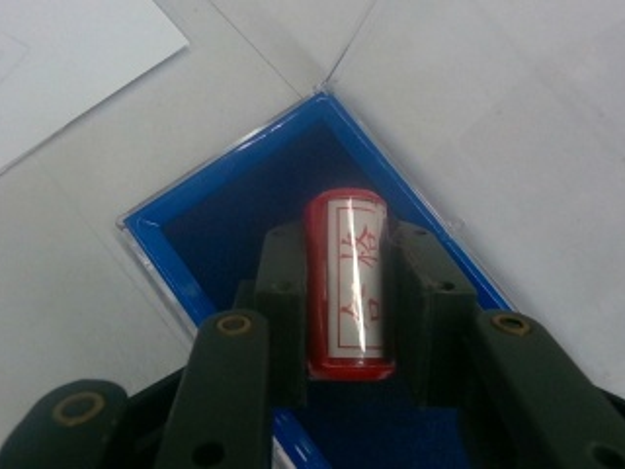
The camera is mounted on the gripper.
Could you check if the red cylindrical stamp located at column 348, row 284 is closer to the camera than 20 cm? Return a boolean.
true

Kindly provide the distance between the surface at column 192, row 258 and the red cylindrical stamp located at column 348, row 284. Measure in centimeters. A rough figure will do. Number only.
6

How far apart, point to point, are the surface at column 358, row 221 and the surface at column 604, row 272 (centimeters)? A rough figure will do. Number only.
12

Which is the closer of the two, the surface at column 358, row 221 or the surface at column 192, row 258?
surface at column 358, row 221

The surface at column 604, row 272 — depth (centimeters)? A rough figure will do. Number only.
16

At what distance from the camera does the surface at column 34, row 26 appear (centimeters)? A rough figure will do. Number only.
16

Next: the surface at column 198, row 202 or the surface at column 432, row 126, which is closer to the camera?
surface at column 198, row 202

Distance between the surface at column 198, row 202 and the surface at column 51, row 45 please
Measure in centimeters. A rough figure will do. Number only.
9

